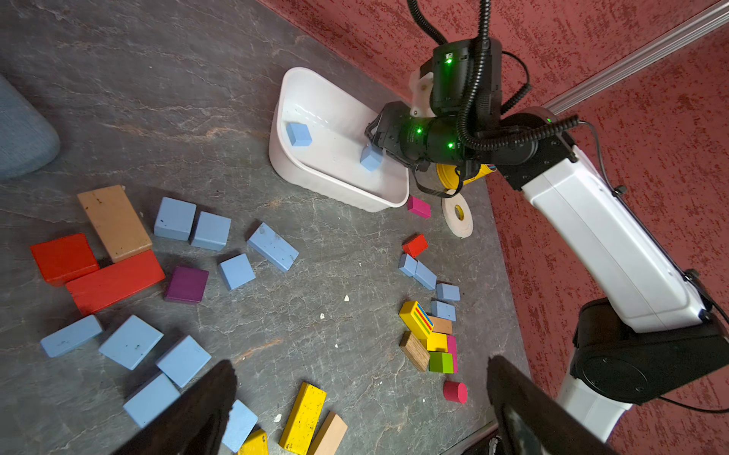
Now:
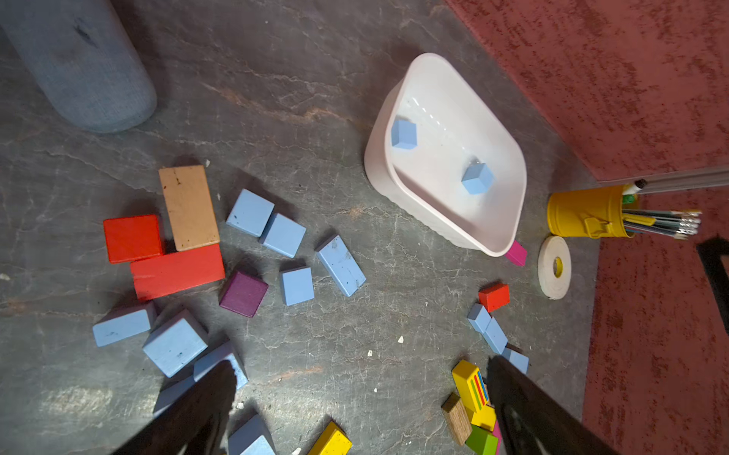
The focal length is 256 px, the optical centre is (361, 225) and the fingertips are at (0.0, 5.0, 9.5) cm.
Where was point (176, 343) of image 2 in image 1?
[131, 337]
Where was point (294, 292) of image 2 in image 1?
[235, 274]
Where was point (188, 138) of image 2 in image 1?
[98, 170]
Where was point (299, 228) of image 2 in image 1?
[225, 219]
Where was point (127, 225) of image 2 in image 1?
[56, 246]
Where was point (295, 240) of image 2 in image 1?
[224, 230]
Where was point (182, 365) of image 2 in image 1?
[143, 356]
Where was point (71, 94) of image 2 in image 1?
out of view
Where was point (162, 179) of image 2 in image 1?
[82, 202]
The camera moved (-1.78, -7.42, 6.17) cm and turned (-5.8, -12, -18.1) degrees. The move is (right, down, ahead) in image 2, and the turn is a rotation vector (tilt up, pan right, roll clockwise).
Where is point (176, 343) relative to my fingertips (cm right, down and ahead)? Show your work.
Same point in image 1: (131, 337)
Lens distortion: small
With the camera's turn undone = (131, 337) rotated by (5.8, 12, 18.1) degrees = (202, 238)
Disparity in y = 238 - 343 = -105 px
Pixels from centre = 238 - 225 = 13 px
Depth = (focal length * move down - pixels from centre * move ahead) / disparity = (256 * (-7.42) - 13 * 6.17) / (-105) = (-1899.52 - 80.21) / (-105) = -1979.73 / (-105) = 18.9 cm
Right of the camera: about -13.7 cm
Down from the camera: about 8.2 cm
From the fingertips = (right, down, depth) - fingertips = (-13.7, 8.2, 18.9) - (0.0, 5.0, 9.5) = (-13.7, 3.2, 9.4) cm
Would the fingertips close on that exact spot? no
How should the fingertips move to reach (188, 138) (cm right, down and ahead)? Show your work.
Same point in image 1: (98, 170)
Lens distortion: small
With the camera's turn undone = (98, 170) rotated by (5.8, 12, 18.1) degrees = (210, 91)
Disparity in y = 91 - 138 = -47 px
Pixels from centre = 91 - 225 = -134 px
Depth = (focal length * move down - pixels from centre * move ahead) / disparity = (256 * (-7.42) - (-134) * 6.17) / (-47) = (-1899.52 - (-826.78)) / (-47) = -1072.74 / (-47) = 22.8 cm
Right of the camera: about -15.5 cm
Down from the camera: about -7.3 cm
From the fingertips = (right, down, depth) - fingertips = (-15.5, -7.3, 22.8) - (0.0, 5.0, 9.5) = (-15.5, -12.3, 13.3) cm
Would the fingertips close on that exact spot? no
